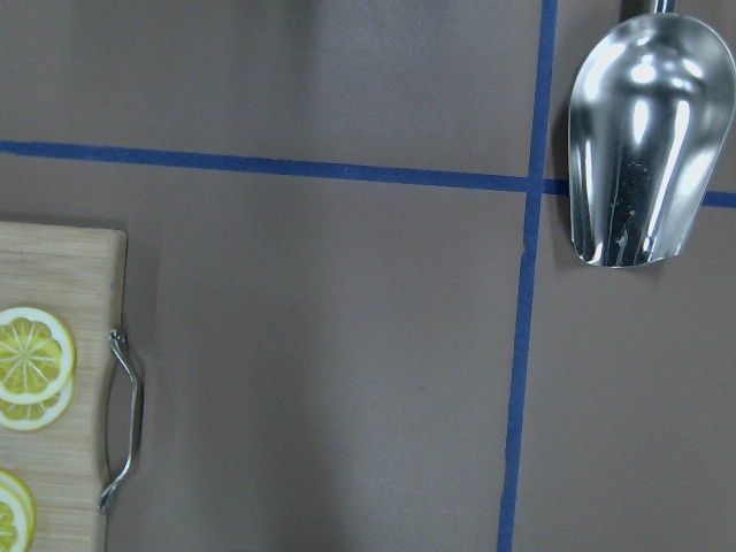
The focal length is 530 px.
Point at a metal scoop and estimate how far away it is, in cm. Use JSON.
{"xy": [652, 100], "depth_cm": 31.3}
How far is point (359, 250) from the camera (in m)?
0.344
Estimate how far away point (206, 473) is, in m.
0.344
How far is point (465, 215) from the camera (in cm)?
34.5
